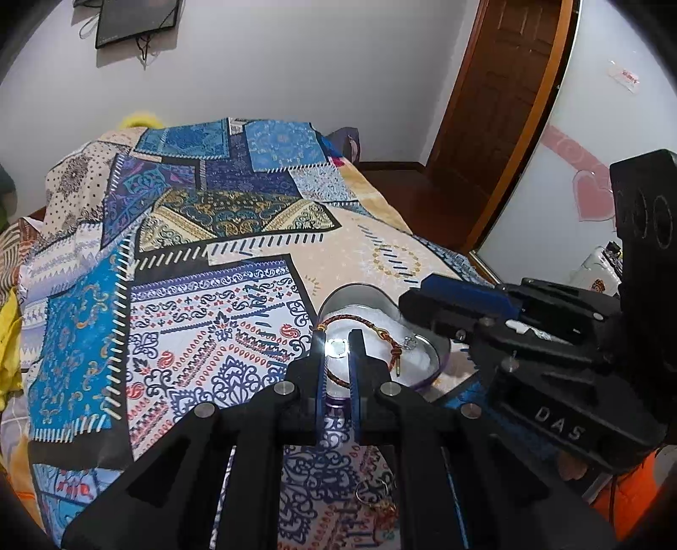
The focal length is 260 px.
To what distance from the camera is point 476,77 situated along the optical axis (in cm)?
128.9

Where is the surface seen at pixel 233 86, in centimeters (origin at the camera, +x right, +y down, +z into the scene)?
(-52.8, -93.1, 97.6)

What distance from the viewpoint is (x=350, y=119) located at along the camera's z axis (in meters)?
1.482

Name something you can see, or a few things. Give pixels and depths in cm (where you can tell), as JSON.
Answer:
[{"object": "braided bracelet", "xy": [363, 328]}, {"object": "brown wooden door", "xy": [503, 110], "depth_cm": 123.7}, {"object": "small clear gem", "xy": [337, 348]}]

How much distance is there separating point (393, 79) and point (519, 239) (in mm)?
1280

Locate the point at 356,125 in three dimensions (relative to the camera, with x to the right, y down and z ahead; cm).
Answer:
(11.9, -98.0, 153.6)

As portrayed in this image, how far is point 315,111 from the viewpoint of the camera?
132.0 centimetres

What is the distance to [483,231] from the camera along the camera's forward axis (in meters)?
1.110

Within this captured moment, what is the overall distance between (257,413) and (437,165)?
223.6cm

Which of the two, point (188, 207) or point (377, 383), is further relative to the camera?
point (188, 207)

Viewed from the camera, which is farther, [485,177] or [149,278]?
[485,177]

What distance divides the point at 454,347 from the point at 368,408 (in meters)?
0.160

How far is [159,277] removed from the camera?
0.690ft

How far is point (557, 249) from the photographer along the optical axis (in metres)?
0.804

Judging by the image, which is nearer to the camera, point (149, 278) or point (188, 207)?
point (149, 278)

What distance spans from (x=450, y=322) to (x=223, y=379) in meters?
0.160

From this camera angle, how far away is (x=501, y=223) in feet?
3.408

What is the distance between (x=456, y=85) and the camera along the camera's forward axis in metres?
1.461
